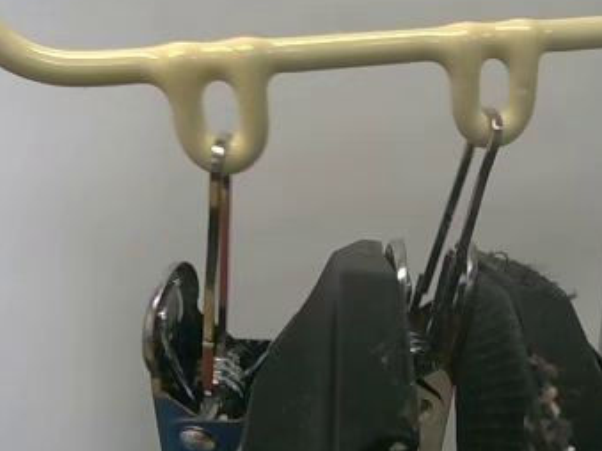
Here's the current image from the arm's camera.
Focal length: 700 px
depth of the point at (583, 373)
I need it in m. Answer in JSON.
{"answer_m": 0.069}
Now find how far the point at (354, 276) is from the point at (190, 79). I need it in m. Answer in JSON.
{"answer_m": 0.047}
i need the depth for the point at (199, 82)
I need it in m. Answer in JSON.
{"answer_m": 0.113}
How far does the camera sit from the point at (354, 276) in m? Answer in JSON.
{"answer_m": 0.084}
